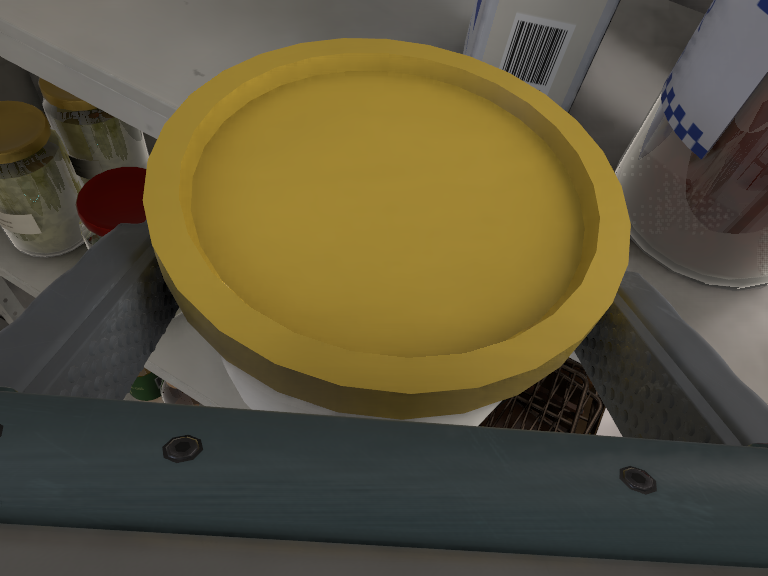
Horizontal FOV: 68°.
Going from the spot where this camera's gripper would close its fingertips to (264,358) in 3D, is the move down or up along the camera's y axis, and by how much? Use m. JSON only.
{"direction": "down", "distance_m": 0.035}

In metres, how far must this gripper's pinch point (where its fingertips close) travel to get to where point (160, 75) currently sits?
0.21

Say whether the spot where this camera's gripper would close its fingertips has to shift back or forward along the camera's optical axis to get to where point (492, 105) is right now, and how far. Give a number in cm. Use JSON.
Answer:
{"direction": "back", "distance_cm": 2.9}

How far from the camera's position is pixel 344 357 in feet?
0.38

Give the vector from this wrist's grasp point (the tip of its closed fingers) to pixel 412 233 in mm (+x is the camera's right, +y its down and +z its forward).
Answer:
(9, 7, -63)

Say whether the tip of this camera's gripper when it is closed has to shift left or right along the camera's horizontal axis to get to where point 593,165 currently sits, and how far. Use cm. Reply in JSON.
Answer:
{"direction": "right", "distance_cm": 6.0}

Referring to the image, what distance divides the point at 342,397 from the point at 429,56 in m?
0.12

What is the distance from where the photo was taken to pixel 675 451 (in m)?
0.08

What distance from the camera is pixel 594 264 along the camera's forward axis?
0.14 metres

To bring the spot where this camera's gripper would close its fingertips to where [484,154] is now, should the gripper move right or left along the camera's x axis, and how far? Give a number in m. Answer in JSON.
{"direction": "right", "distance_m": 0.030}

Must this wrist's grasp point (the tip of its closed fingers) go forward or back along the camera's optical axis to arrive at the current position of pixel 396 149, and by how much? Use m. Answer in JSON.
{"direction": "back", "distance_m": 0.046}

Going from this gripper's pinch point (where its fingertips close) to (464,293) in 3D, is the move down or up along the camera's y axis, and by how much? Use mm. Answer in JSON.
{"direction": "down", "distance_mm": 22}

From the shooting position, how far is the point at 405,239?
14.3 centimetres

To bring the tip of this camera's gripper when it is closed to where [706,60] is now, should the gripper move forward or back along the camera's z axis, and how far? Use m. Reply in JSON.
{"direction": "forward", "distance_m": 0.028}

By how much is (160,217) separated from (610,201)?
4.46 inches

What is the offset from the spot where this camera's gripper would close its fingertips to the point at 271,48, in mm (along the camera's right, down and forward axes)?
(-70, -132, 157)

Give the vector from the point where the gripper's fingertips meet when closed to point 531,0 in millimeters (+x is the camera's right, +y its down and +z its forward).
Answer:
(70, -114, 61)

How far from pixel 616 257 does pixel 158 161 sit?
0.12 m

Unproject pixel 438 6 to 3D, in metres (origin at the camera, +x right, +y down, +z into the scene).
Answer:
(0.040, -0.207, 0.420)

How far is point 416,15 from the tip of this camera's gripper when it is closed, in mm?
267
